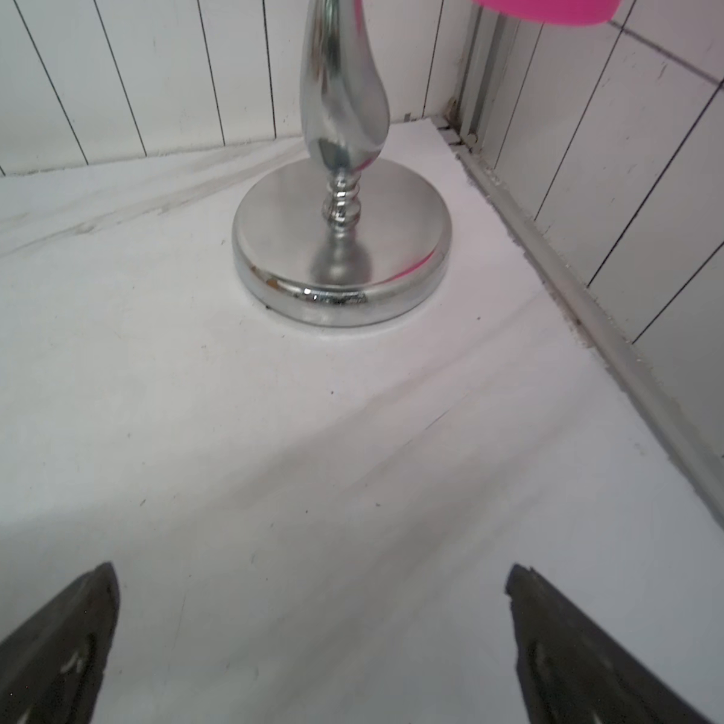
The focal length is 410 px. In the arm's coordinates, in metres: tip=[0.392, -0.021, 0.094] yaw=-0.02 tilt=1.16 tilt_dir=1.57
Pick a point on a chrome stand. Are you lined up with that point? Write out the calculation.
Chrome stand: at (342, 251)
Spot straight below the gripper: (316, 644)
Error right in the picture ≈ 0.016 m
Error up in the picture ≈ 0.188 m
Picture right, in the arm's axes = (cos(yaw), sin(yaw)) = (cos(-0.02), sin(-0.02)) = (1.000, -0.020)
Picture up, in the arm's axes = (-sin(yaw), cos(yaw)) = (0.020, 1.000)
Move = error right * picture right + error up * picture up = 0.016 * (1.000, -0.020) + 0.188 * (0.020, 1.000) = (0.020, 0.188) m
Goal = tip + move = (0.392, -0.021) + (0.020, 0.188) = (0.412, 0.167) m
Distance to move = sqrt(0.020^2 + 0.188^2) = 0.189 m
Lined up (within 0.02 m)? 0.189 >= 0.02, so no
